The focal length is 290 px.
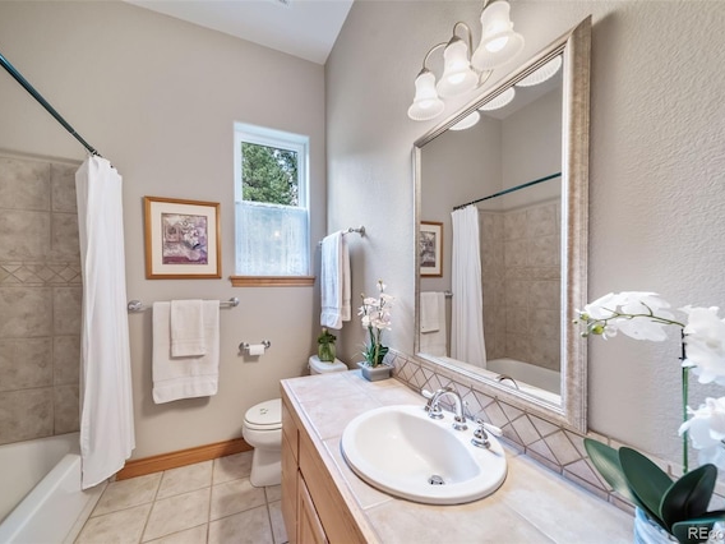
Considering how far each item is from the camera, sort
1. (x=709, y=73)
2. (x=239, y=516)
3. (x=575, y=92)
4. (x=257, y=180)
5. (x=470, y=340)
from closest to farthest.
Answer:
(x=709, y=73) < (x=575, y=92) < (x=470, y=340) < (x=239, y=516) < (x=257, y=180)

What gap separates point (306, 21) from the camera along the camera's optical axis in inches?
78.1

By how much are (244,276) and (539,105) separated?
1.90 m

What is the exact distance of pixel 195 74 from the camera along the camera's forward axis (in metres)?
1.98

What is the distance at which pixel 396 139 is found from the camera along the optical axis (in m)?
1.42

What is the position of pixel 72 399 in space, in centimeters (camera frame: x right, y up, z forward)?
(-173, -76, 172)

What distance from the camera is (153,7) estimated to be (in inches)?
73.1

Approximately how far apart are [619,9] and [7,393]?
2979 mm

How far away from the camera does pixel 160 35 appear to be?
190cm

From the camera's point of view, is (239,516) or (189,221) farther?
(189,221)

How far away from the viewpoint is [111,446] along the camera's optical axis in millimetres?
1553

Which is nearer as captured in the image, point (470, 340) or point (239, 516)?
point (470, 340)

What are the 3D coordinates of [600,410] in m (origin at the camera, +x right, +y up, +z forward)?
(0.53, -0.31, 0.64)

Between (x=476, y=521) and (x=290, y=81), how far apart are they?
107 inches

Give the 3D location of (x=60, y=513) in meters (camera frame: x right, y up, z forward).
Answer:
(-1.36, -1.09, 1.31)

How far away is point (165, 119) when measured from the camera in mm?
1895

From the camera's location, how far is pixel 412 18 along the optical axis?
1.29 m

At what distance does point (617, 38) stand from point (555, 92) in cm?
13

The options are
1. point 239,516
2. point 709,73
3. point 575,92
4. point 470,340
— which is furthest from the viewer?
point 239,516

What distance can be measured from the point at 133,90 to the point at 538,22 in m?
2.24

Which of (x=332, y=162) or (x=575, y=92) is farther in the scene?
(x=332, y=162)

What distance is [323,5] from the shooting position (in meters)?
1.87

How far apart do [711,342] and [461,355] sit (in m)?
0.73
